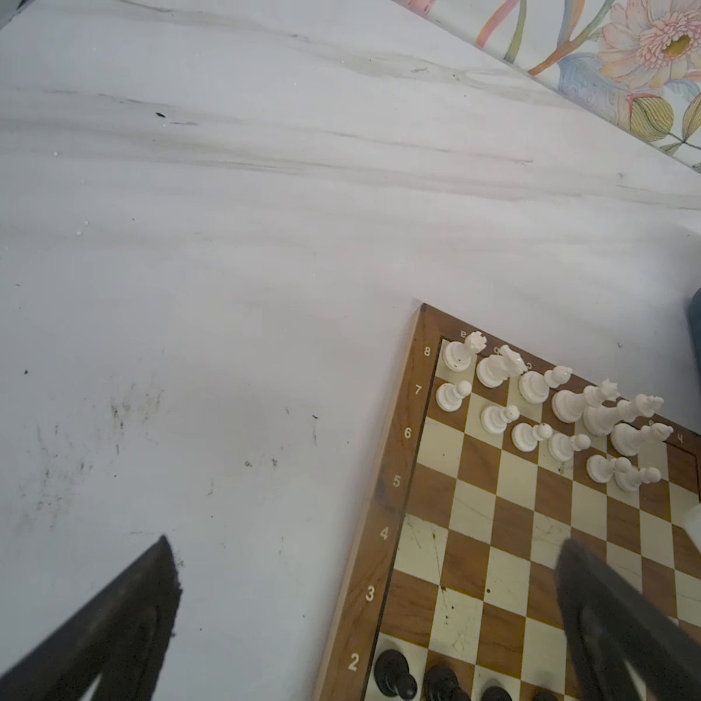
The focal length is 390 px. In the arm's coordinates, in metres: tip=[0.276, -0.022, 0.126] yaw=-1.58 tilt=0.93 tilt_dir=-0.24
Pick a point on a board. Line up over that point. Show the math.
Board: at (473, 509)
Where the gripper would land: (294, 550)
Gap right in the image ≈ 0.094 m
Gap up in the image ≈ 0.018 m
Image right, in the arm's axes = (cos(yaw), sin(yaw)) = (cos(-1.58), sin(-1.58)) = (-0.009, -1.000)
Image up, in the arm's axes = (-sin(yaw), cos(yaw)) = (1.000, -0.009)
Move = gap right × image right + gap up × image up = 0.094 × (-0.009, -1.000) + 0.018 × (1.000, -0.009) = (0.017, -0.094) m
Target = tip + move = (0.276, -0.022) + (0.017, -0.094) = (0.293, -0.116) m
Distance to move = √(0.017² + (-0.094)²) = 0.096 m
Already lined up (within 0.02 m)? 0.096 ≥ 0.02, so no
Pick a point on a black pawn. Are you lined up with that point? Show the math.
Black pawn: at (387, 675)
Where the gripper would land: (294, 550)
Gap right in the image ≈ 0.039 m
Gap up in the image ≈ -0.045 m
Image right, in the arm's axes = (cos(yaw), sin(yaw)) = (cos(-1.58), sin(-1.58)) = (-0.009, -1.000)
Image up, in the arm's axes = (-sin(yaw), cos(yaw)) = (1.000, -0.009)
Move = gap right × image right + gap up × image up = 0.039 × (-0.009, -1.000) + (-0.045) × (1.000, -0.009) = (-0.045, -0.039) m
Target = tip + move = (0.276, -0.022) + (-0.045, -0.039) = (0.231, -0.061) m
Distance to move = √((-0.045)² + (-0.039)²) = 0.060 m
Lined up (within 0.02 m)? 0.060 ≥ 0.02, so no
